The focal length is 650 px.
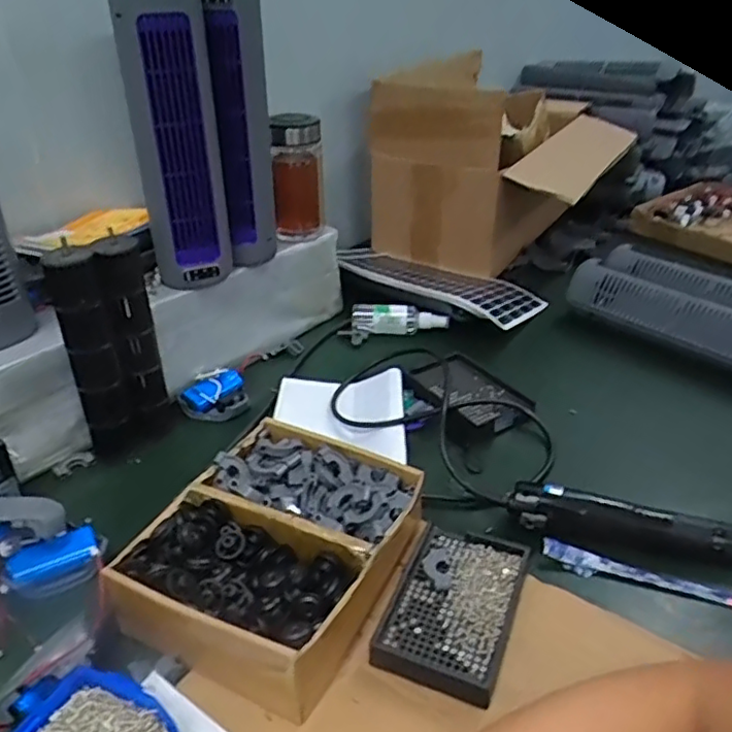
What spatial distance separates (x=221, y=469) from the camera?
1.818 ft

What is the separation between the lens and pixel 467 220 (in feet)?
3.41

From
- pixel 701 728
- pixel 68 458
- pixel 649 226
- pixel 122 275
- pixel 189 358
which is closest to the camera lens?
pixel 701 728

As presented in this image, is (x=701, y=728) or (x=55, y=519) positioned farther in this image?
(x=55, y=519)

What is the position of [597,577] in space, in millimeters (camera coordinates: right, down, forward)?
(196, 180, 553)

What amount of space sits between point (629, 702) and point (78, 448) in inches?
22.53

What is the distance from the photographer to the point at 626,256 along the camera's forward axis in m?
1.11

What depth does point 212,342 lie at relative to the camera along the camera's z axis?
2.600 feet

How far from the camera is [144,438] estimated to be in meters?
0.72

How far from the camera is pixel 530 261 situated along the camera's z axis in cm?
116.8

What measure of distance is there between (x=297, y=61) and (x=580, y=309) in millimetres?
1136

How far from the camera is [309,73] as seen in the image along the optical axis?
5.545 ft

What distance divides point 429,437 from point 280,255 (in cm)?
30.7

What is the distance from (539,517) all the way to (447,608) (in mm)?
128

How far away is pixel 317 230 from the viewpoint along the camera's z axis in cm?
90.3

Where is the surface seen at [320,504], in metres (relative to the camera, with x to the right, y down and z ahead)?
(-0.039, 0.117, 0.551)

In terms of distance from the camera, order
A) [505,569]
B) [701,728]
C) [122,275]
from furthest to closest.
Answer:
[122,275]
[505,569]
[701,728]

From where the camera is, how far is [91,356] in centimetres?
61.0

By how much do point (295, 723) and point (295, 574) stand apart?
0.10 metres

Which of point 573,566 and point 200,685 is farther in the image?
point 573,566

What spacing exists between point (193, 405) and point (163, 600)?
1.071 ft

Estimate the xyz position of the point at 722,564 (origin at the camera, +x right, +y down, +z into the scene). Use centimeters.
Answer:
(30.5, 17.0, 55.8)
